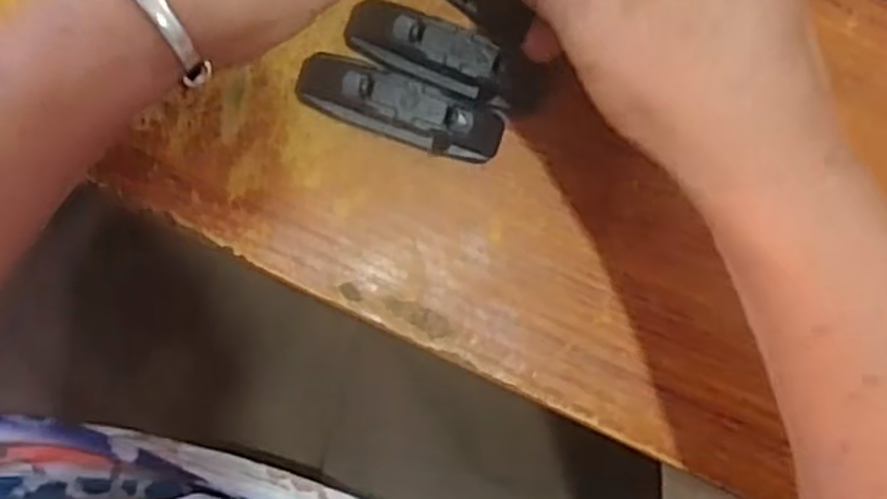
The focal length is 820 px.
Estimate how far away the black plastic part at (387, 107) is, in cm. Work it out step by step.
Edges: (299, 73), (501, 143)
Real span: about 7.6 cm
Span in pixels = sqrt((501 - 299)^2 + (143 - 73)^2) = 214 px
Distance from the camera = focal length * real span / span in pixels = 820 * 7.6 / 214 = 29.1 cm
